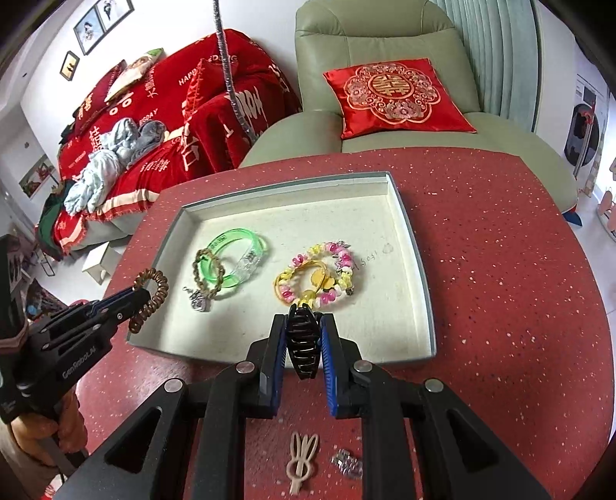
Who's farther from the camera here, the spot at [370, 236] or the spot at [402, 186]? The spot at [402, 186].
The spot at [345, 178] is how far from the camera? ~268 mm.
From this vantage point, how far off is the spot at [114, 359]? ~228 mm.
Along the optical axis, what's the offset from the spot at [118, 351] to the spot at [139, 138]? ~805 mm.
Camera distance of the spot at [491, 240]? ~206 mm.
